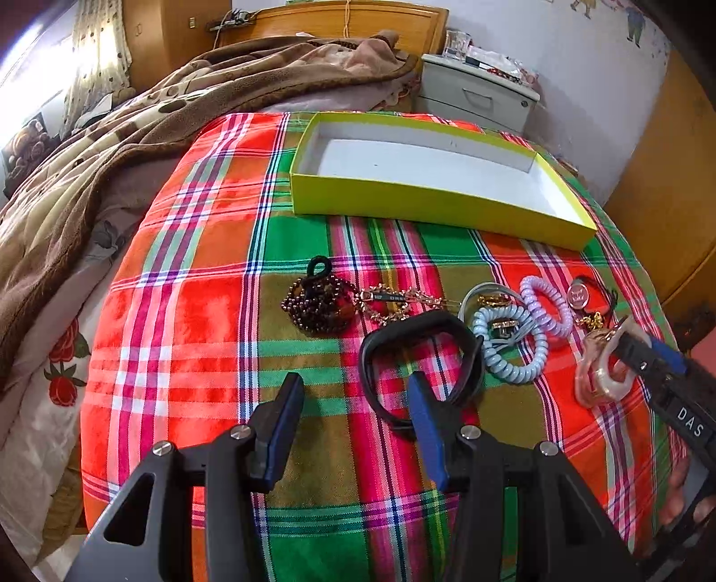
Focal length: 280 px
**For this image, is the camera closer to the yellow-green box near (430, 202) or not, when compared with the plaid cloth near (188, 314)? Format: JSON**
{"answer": false}

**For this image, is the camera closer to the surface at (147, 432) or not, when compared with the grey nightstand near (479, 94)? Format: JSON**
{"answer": true}

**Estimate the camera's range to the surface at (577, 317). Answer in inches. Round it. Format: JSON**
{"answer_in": 6}

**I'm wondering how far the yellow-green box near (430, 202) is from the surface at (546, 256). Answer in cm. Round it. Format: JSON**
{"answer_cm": 12}

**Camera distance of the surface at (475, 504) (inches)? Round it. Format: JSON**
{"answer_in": 2}

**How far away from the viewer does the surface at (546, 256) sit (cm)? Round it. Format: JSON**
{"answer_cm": 20}

